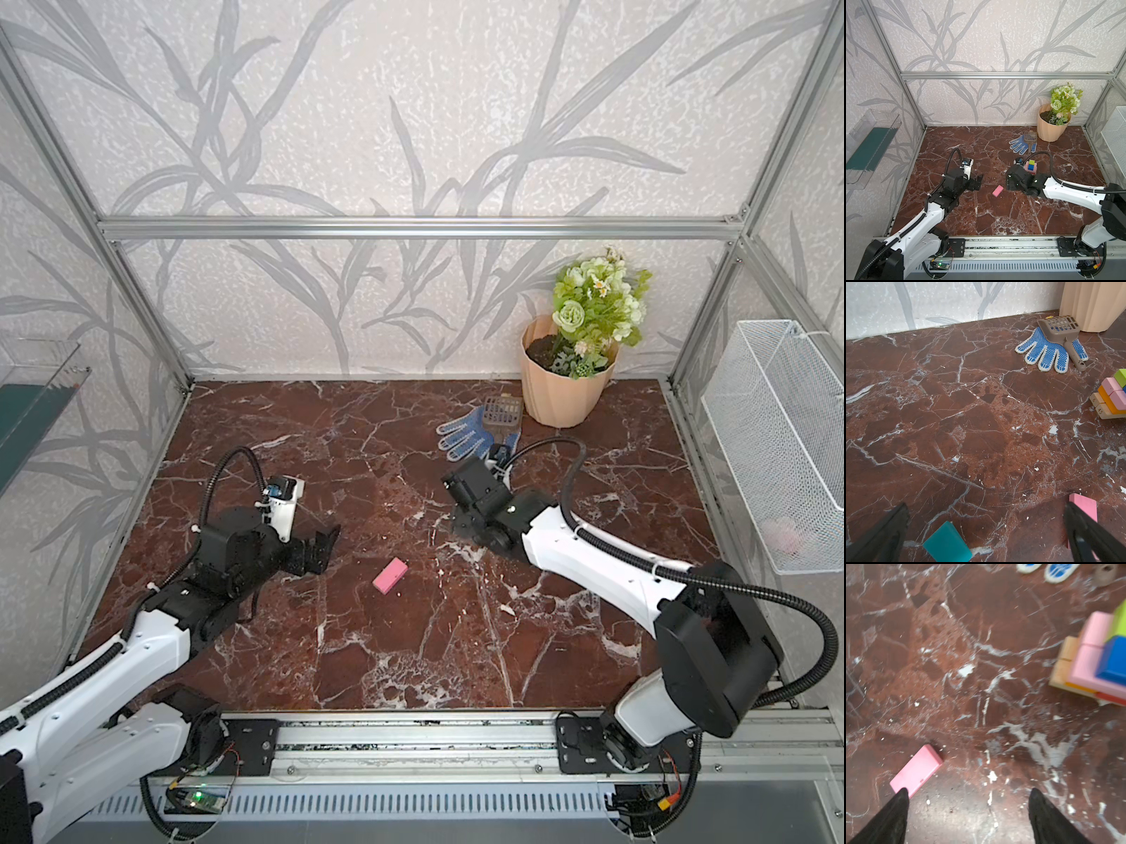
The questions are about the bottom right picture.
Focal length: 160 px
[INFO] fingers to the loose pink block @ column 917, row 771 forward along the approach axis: 71 mm
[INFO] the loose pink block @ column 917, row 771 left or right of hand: left
